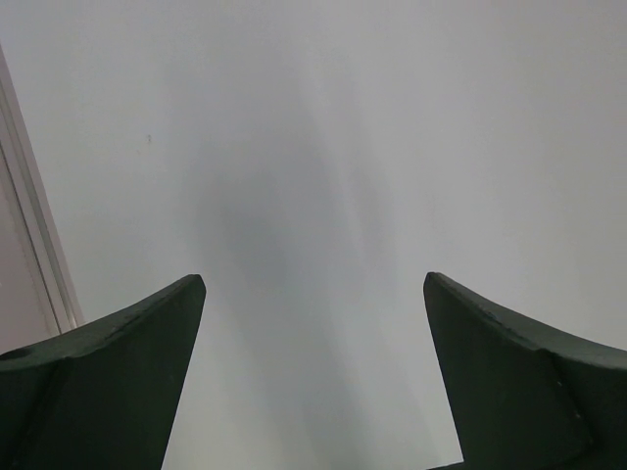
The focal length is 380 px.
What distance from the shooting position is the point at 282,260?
311 mm

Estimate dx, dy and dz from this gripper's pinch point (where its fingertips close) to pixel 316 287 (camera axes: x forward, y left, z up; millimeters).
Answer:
(161, -2, -22)

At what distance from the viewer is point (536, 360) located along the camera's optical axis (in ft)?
0.242

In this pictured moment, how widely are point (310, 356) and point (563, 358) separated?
0.262m

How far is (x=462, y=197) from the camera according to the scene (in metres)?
0.297

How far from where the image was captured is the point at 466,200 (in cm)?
29.7

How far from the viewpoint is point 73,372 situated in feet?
0.230

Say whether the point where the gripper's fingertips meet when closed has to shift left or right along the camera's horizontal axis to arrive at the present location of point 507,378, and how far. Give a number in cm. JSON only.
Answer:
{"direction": "right", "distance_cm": 4.5}

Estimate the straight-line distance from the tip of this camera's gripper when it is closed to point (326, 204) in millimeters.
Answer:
163

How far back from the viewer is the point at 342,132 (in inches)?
11.84

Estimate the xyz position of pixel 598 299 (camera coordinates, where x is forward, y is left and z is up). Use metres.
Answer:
(0.295, -0.219, -0.048)

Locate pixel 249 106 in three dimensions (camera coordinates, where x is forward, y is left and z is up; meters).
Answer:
(0.305, 0.054, 0.105)

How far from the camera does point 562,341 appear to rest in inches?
3.22

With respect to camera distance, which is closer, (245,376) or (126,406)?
(126,406)

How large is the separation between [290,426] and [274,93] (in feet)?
0.898

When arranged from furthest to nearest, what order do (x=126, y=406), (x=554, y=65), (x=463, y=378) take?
1. (x=554, y=65)
2. (x=463, y=378)
3. (x=126, y=406)

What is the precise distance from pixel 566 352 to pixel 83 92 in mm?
372

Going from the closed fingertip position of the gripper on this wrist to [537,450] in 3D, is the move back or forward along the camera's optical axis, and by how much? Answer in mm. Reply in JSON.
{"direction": "back", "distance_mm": 73}

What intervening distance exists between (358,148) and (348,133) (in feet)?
0.046

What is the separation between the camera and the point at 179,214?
31.6cm

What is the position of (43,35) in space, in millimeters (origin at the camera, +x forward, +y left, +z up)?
(317, 228, 169)

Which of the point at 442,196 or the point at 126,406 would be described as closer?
the point at 126,406

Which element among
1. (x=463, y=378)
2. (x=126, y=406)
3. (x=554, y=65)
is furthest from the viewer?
(x=554, y=65)

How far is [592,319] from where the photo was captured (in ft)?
0.972

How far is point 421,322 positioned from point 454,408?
0.192 meters

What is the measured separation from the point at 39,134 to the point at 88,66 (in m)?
0.072
